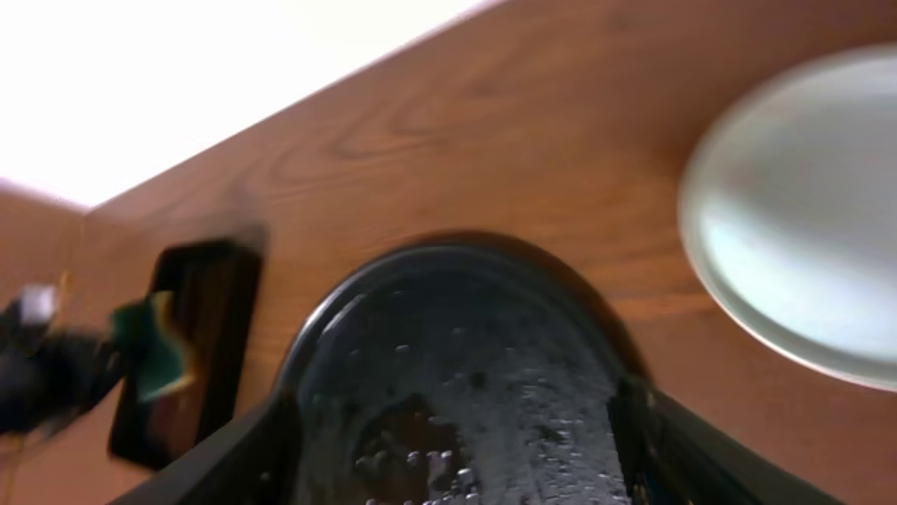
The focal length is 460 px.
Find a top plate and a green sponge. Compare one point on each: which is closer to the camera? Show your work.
Top plate: at (789, 195), depth ≈ 27.3 cm
Green sponge: at (150, 342), depth ≈ 50.5 cm
Depths: 27.3 < 50.5
Answer: top plate
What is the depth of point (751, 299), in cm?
26.5
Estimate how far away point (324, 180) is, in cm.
53.5
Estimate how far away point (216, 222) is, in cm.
64.1
